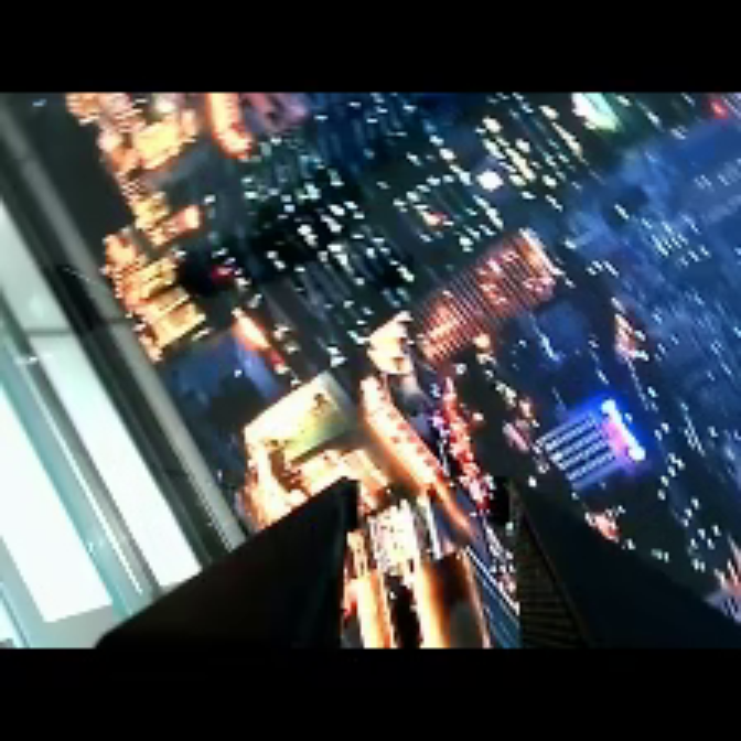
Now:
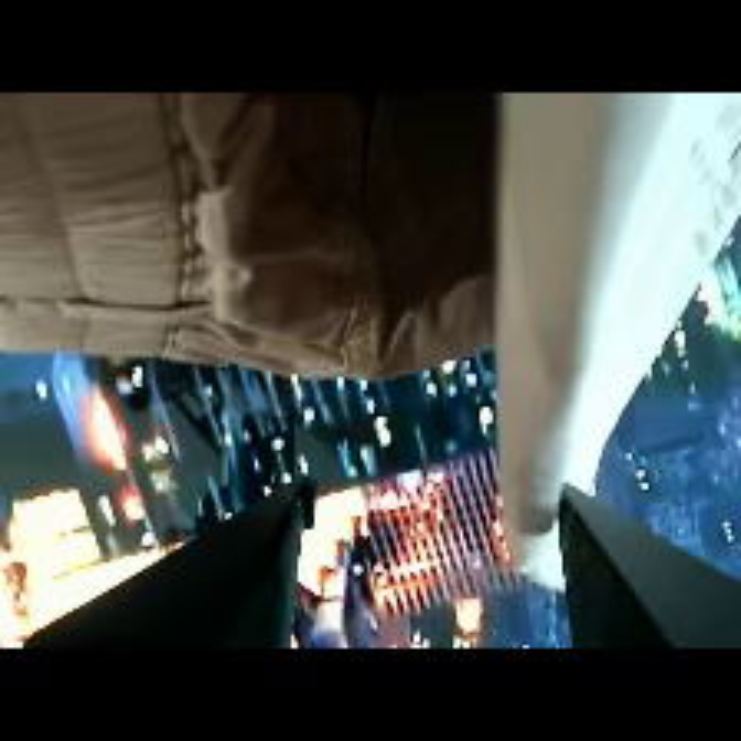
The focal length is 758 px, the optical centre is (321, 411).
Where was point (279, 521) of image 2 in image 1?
on the gripper
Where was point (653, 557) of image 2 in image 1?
on the gripper
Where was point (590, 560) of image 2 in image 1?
on the gripper
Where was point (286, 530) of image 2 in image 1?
on the gripper
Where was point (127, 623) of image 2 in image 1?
on the gripper
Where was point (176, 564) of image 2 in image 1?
on the gripper
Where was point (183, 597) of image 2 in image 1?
on the gripper
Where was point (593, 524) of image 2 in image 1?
on the gripper
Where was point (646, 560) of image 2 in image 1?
on the gripper
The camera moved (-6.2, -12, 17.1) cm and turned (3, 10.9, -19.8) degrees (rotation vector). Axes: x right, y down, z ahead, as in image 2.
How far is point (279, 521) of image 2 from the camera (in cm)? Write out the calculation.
Same point in image 1: it moves with the camera, so can't triangulate
Estimated depth ≈ 14.1 cm
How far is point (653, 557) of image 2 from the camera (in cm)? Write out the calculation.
Same point in image 1: it moves with the camera, so can't triangulate
Estimated depth ≈ 12.3 cm
